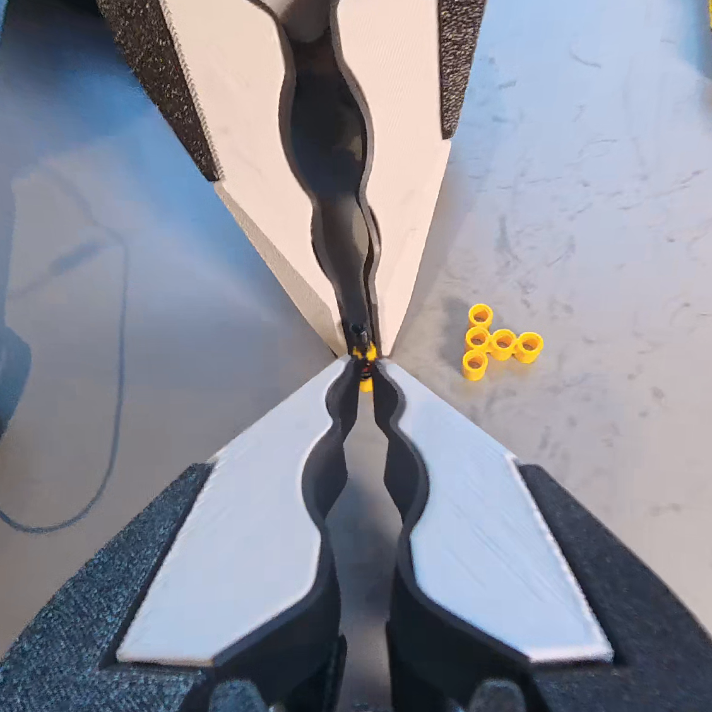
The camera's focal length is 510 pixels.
(1) Is point (680, 427) more remote from the camera than point (500, 217)?
[a] No
[b] Yes
Solution: a
(2) Find the distance between point (680, 427) and point (564, 284).
[a] 2.3 inches
[b] 3.3 inches
Solution: a
(3) What depth would a depth sensor at the camera report for point (564, 284)?
[a] 6.8 inches
[b] 3.7 inches
Solution: a
